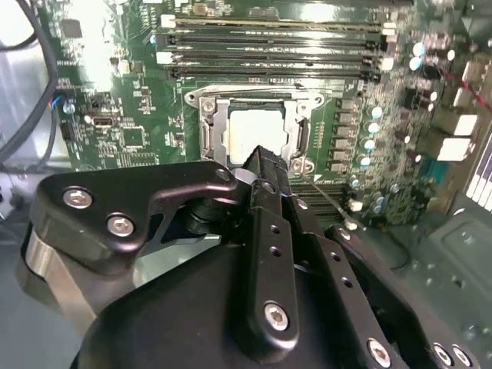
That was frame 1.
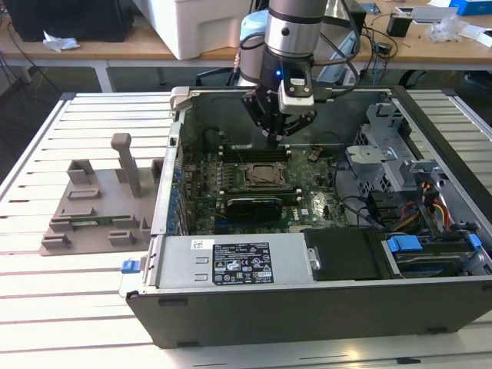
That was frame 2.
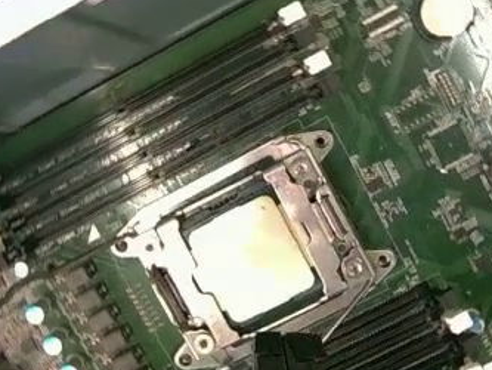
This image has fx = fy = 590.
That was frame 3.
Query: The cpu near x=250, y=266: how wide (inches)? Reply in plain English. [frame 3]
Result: The real width of the cpu near x=250, y=266 is roughly 1.7 inches.
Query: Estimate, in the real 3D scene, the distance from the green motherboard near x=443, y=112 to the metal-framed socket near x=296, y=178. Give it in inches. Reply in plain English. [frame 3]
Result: The distance separating the green motherboard near x=443, y=112 and the metal-framed socket near x=296, y=178 is roughly 2.6 inches.
